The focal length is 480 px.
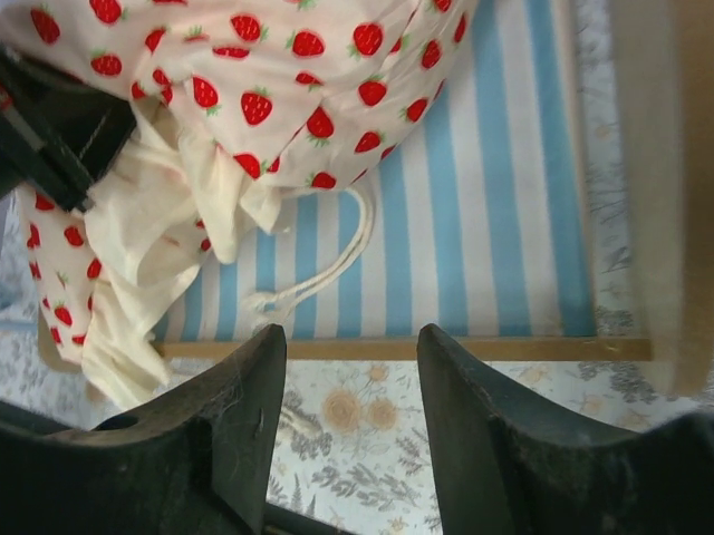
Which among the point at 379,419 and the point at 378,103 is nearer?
the point at 378,103

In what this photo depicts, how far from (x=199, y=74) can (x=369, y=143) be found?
98 mm

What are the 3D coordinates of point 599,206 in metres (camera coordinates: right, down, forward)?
(0.191, -0.048, 0.379)

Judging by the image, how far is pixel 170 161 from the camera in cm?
31.0

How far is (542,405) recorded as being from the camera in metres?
0.08

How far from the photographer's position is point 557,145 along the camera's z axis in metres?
0.30

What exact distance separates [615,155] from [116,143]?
0.36 m

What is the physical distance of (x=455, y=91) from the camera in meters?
0.34

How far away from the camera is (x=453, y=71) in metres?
0.35

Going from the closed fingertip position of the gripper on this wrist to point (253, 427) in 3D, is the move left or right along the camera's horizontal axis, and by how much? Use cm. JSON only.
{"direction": "left", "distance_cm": 2.0}

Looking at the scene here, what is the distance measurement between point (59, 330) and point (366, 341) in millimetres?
259

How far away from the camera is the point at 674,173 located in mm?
153

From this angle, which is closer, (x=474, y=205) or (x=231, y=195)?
(x=231, y=195)

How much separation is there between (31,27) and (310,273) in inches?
9.07

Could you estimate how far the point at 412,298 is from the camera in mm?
344

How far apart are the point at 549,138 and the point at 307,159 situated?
156 mm

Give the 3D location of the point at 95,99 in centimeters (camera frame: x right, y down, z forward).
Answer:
(-15.3, -9.8, 28.0)

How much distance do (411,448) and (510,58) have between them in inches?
12.77

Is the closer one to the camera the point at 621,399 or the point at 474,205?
the point at 474,205

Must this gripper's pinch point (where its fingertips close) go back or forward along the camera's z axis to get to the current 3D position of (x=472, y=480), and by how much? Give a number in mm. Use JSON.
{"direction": "back", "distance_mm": 69}

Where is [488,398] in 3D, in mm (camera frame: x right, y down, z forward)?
(23, 23, 84)

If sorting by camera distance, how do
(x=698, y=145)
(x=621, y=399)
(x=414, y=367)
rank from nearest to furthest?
(x=698, y=145) → (x=621, y=399) → (x=414, y=367)

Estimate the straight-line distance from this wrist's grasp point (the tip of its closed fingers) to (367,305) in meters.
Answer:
0.21

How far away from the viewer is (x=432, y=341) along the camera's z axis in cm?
12.3

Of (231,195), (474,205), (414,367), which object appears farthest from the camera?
(414,367)

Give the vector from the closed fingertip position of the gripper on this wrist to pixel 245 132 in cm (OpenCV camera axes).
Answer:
(-5.7, -9.1, 10.4)

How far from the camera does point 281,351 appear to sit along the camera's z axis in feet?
0.45
